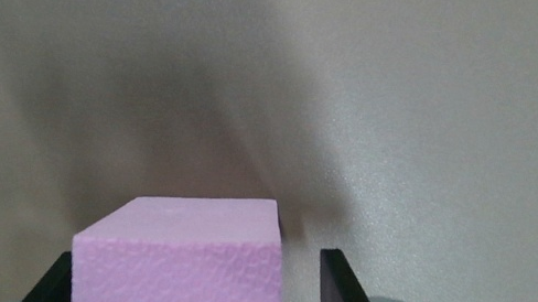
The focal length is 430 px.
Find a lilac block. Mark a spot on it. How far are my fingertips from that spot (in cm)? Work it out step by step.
Where the fingertips would meet: at (203, 258), depth ≈ 16.4 cm
Lilac block: at (176, 277), depth ≈ 10.7 cm
Forward = object depth - fingertip depth = 10.7 - 16.4 = -5.7 cm
Right of the fingertips ≈ -0.3 cm
Down from the fingertips ≈ -1.6 cm
Total distance = √(forward² + right² + down²) = √((-5.7)² + (-0.3)² + (-1.6)²) = 5.9 cm
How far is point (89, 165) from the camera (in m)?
0.18
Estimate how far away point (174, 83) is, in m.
0.18
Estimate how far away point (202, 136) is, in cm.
17.8
